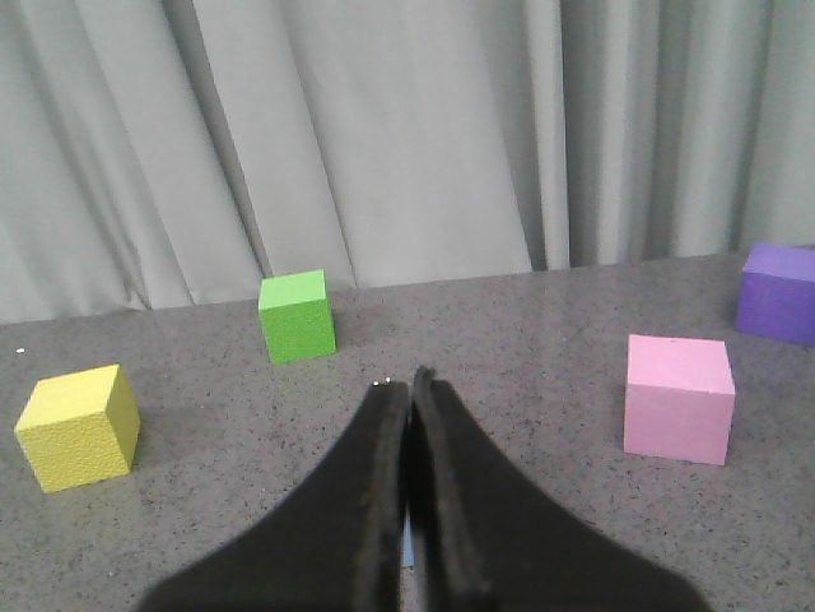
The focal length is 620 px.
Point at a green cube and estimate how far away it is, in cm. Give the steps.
Location: (293, 305)
Endpoints: (289, 274), (302, 357)
Apparent size = √((302 − 289)² + (357 − 274)²) = 84 px
Actual size ≈ 8.1 cm
Depth = focal length × actual size / apparent size = 620 × 8.1 / 84 = 59.8 cm
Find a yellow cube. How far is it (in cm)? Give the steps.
Location: (78, 426)
Endpoints: (65, 375), (91, 482)
Apparent size = √((91 − 65)² + (482 − 375)²) = 110 px
Actual size ≈ 8.3 cm
Depth = focal length × actual size / apparent size = 620 × 8.3 / 110 = 46.8 cm
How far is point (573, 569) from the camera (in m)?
0.061
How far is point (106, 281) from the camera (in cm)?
69.4
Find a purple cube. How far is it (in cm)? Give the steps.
Location: (777, 300)
Endpoints: (775, 337), (785, 246)
Apparent size = √((785 − 775)² + (337 − 246)²) = 92 px
Actual size ≈ 7.9 cm
Depth = focal length × actual size / apparent size = 620 × 7.9 / 92 = 53.2 cm
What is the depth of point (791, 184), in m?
0.668
